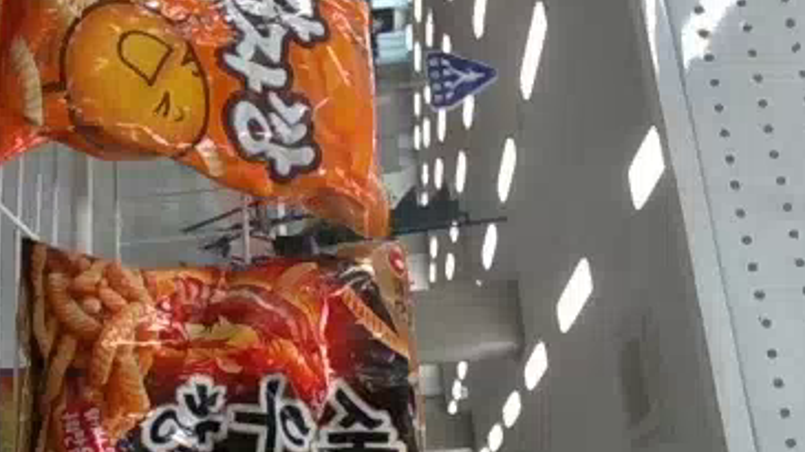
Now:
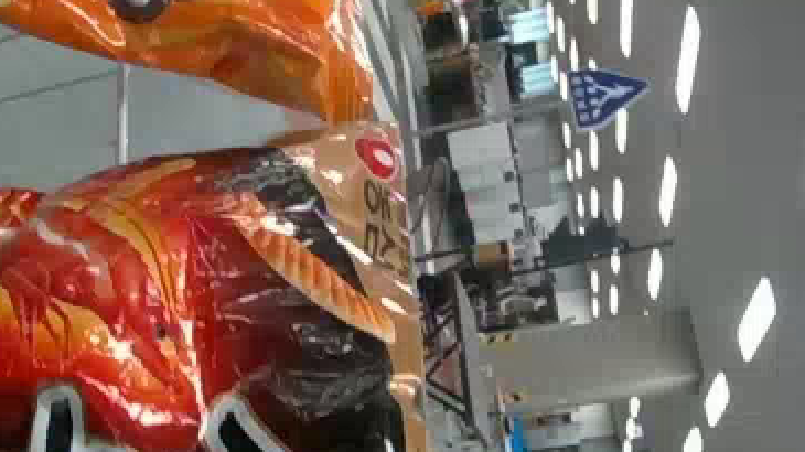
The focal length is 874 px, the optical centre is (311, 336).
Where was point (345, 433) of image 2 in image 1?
[390, 398]
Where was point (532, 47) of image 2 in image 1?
[390, 13]
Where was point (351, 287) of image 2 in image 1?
[392, 331]
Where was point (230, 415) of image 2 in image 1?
[339, 388]
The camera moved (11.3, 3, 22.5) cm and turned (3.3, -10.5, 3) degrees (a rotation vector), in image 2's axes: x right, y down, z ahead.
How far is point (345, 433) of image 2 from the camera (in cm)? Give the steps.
Match in image 1: (390, 398)
Lens distortion: small
Without the rotation = (390, 398) rotated by (-3.3, 10.5, -3) degrees = (562, 443)
Parallax in x = 562 − 345 = 217 px
Pixels from centre = 562 − 311 = 251 px
Depth = (focal length × move right − pixels from centre × move ahead) ÷ parallax = (874 × 11.3 − 251 × 22.5) ÷ 217 = (9876.2 − 5647.5) ÷ 217 = 4228.7 ÷ 217 = 19.5 cm
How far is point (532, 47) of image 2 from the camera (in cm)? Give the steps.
Match in image 1: (390, 13)
Lens distortion: small
Without the rotation = (390, 13) rotated by (-3.3, 10.5, -3) degrees = (537, 52)
Parallax in x = 537 − 532 = 5 px, too small to triangulate
Depth by eye ≈ 655.3 cm
